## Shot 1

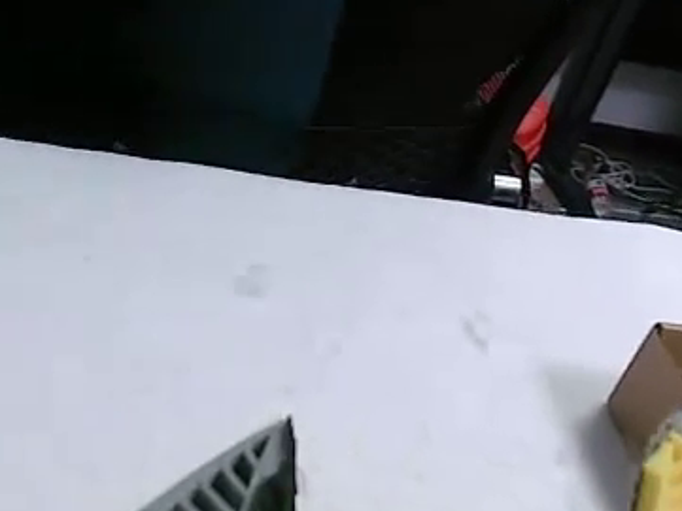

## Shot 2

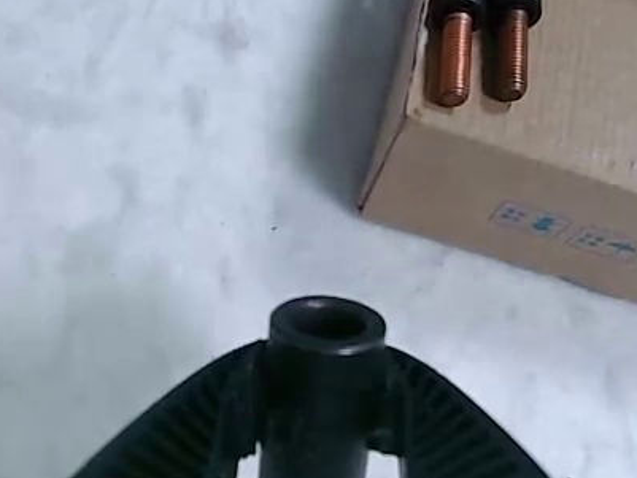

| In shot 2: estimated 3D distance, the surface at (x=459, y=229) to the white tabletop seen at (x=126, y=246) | 9.2 centimetres |
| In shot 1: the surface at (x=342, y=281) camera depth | 41.9 centimetres |
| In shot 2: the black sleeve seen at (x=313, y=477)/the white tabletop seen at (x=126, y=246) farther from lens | the white tabletop |
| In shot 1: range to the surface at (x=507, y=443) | 34.8 centimetres |
